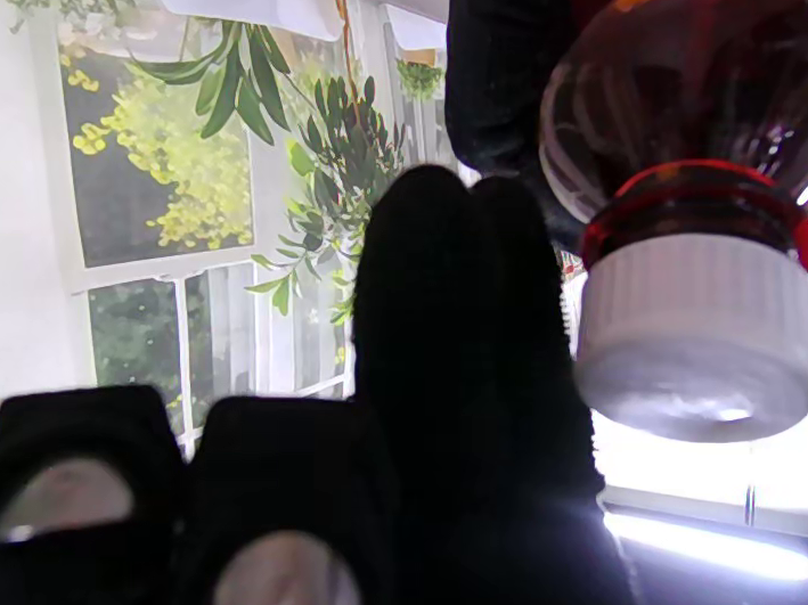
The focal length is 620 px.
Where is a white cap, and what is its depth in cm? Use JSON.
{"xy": [698, 319], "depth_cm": 8.5}
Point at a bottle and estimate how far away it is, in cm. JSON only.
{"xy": [708, 123], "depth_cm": 10.2}
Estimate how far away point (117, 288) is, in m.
0.540
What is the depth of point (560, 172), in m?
0.125
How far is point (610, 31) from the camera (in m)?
0.115
